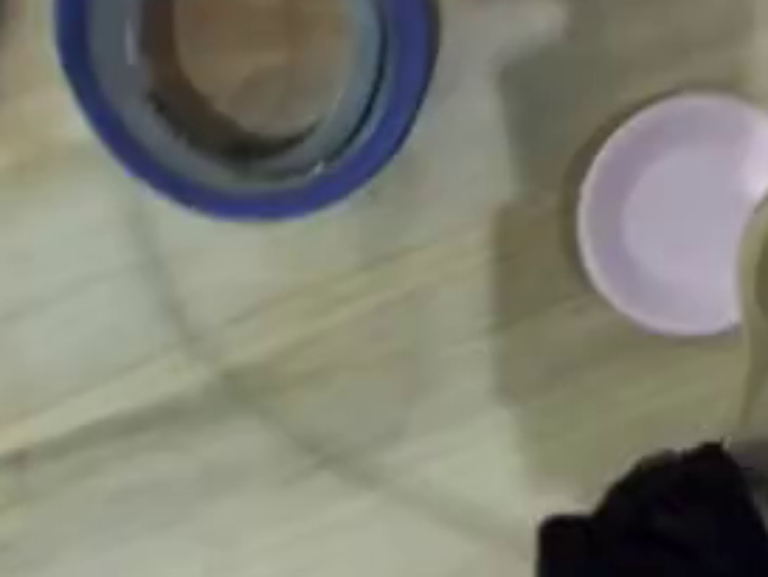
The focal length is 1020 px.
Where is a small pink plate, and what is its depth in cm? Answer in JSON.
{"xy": [687, 167], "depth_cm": 34.5}
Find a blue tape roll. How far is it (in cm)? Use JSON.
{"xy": [293, 195], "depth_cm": 28.2}
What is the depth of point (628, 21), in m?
0.34
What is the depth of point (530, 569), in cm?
39.4
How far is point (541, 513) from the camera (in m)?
0.39
